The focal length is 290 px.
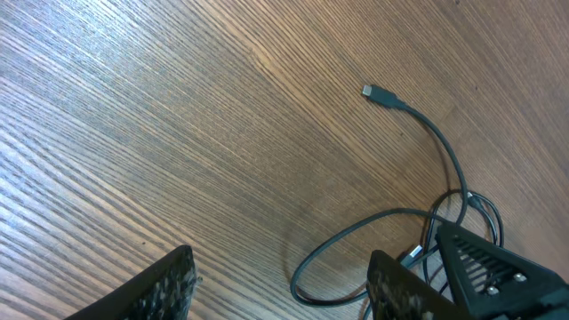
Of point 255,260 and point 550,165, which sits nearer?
point 255,260

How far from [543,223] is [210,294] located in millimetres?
372

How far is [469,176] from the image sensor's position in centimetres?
28.0

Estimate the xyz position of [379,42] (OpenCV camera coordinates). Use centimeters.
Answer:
(7.3, -9.3, 22.5)

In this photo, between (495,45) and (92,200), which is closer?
(92,200)

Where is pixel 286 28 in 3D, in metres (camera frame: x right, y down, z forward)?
(0.001, -0.092, 0.201)

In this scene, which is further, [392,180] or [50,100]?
[392,180]

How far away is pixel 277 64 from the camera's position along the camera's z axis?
204 millimetres

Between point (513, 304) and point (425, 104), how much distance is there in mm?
159

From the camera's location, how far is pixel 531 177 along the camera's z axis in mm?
308

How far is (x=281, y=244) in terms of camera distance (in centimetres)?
22.9

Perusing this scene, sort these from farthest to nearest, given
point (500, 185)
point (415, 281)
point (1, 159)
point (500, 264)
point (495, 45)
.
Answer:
point (500, 185), point (495, 45), point (500, 264), point (1, 159), point (415, 281)

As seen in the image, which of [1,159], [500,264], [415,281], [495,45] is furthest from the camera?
[495,45]

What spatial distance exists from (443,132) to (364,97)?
0.09 m

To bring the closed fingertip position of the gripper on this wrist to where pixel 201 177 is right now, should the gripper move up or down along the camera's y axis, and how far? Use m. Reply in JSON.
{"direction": "up", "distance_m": 0.022}

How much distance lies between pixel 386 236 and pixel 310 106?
138mm

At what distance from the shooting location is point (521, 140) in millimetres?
294

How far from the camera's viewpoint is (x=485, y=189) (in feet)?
0.95

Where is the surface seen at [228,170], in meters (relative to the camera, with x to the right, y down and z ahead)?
(-0.040, 0.007, 0.206)

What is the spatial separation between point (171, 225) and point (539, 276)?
0.843 feet

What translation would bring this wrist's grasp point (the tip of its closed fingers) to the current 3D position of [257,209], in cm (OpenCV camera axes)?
(-2.0, 0.3, 12.2)

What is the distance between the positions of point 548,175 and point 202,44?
38.1 centimetres

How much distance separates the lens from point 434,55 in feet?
0.80

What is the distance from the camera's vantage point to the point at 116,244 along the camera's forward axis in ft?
0.63

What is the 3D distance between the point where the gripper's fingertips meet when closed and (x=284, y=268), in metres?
0.15

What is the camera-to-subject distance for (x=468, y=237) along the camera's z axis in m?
0.24

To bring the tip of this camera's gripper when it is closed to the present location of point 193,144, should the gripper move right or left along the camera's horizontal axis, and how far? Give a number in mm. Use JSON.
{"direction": "left", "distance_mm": 61}
